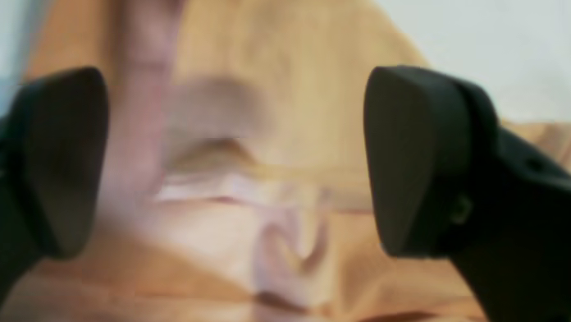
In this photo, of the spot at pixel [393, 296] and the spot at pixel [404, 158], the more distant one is the spot at pixel [393, 296].
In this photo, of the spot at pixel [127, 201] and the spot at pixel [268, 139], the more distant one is the spot at pixel [268, 139].
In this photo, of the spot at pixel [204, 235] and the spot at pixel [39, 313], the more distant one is the spot at pixel [204, 235].
